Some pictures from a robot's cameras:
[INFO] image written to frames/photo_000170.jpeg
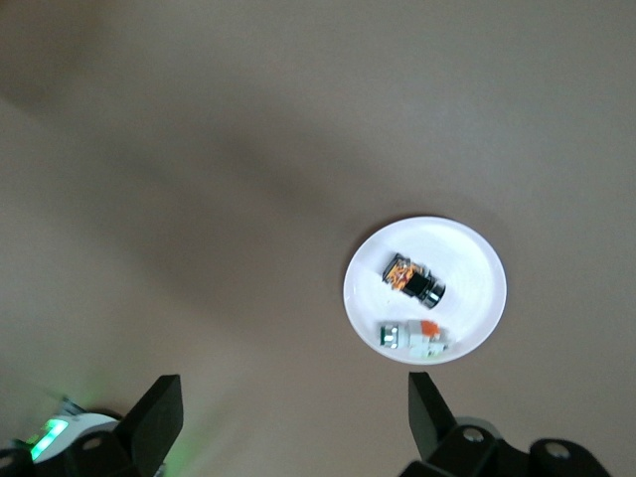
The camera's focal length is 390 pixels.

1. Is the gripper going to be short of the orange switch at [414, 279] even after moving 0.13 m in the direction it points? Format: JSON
{"estimate": true}
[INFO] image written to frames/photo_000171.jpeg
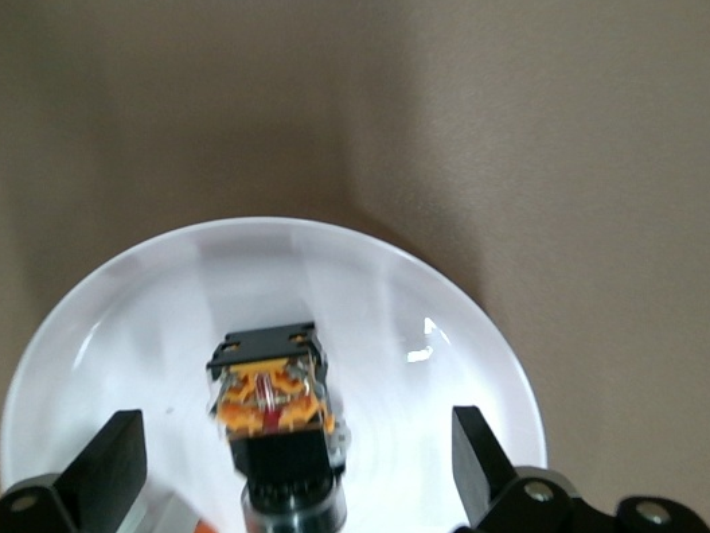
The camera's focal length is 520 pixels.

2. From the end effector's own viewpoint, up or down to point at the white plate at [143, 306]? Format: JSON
{"estimate": "up"}
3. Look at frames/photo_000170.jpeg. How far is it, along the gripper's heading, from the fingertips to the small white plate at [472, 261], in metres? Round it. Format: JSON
{"estimate_m": 0.28}
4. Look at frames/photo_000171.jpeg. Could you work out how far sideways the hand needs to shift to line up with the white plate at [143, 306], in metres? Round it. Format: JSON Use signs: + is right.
{"right_m": -0.05}
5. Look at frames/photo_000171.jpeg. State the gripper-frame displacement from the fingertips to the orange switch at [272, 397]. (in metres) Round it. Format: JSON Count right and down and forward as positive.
{"right_m": -0.01, "down_m": -0.01, "forward_m": -0.01}
